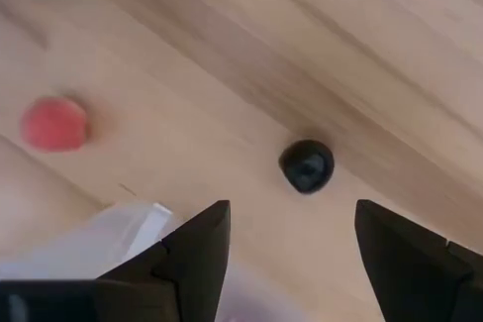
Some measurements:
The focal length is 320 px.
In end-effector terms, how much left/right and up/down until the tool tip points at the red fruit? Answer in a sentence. In the plane normal to the approach direction, the tool must move to align with the red fruit by 4.8 inches to the left and 0.5 inches up.
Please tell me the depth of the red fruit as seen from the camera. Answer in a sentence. The scene depth at the red fruit is 6.6 inches.
